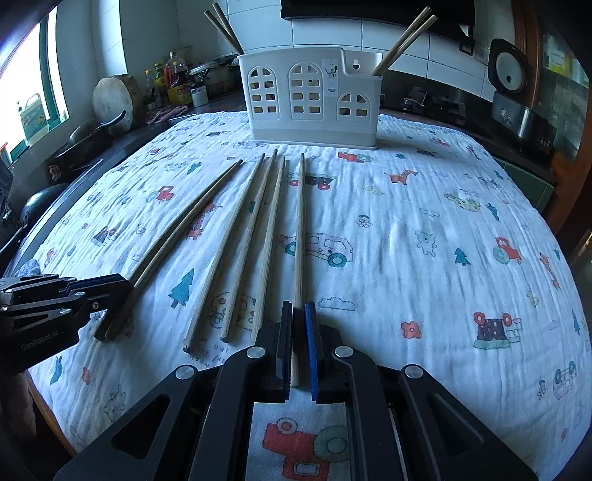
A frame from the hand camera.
camera-to-spot at [442, 299] distance (millimeters): 128
point-to-point distance the spot at [442, 299]–the spot at [380, 140] (millimeters): 279
depth at the spot at [113, 308] (millimeters): 129
nearest pick (the spot at [158, 118], the spot at [442, 298]): spot at [442, 298]
the spot at [380, 140] distance from lens (millimeters): 311
range offset the spot at [153, 119] behind the spot at [332, 346] (millimeters): 559
